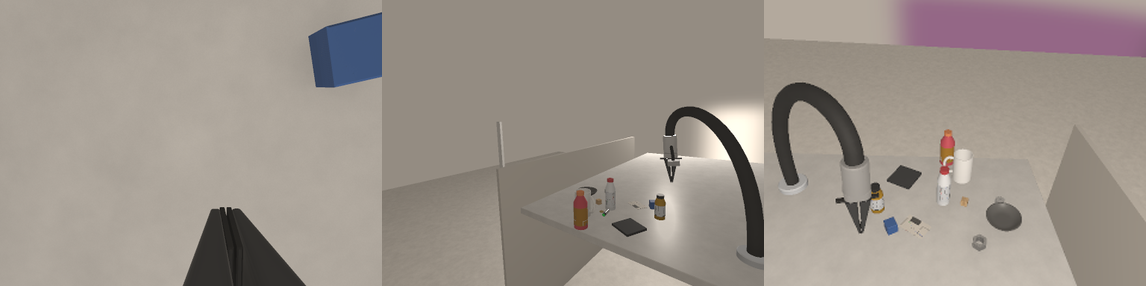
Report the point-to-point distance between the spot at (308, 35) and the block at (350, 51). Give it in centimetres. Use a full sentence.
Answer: From the spot at (308, 35) to the block at (350, 51) it is 3.9cm.
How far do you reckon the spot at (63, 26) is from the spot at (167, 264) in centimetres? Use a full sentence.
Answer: The estimated distance from the spot at (167, 264) to the spot at (63, 26) is 20.6cm.
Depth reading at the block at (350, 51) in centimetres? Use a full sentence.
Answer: The camera sees the block at (350, 51) at a depth of 15.4cm.
